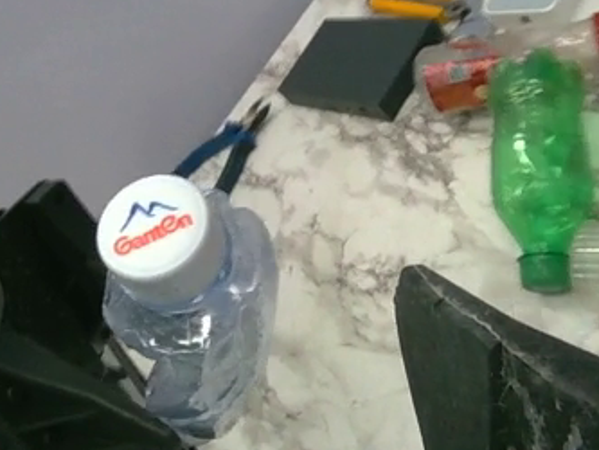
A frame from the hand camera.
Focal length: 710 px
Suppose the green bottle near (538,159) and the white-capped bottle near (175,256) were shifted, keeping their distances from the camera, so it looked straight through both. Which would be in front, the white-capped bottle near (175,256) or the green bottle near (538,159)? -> the white-capped bottle
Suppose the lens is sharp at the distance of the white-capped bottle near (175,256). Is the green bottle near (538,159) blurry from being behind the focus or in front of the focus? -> behind the focus
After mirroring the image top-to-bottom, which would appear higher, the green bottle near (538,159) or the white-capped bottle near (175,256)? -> the white-capped bottle
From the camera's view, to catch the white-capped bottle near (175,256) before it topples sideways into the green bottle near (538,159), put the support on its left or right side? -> right
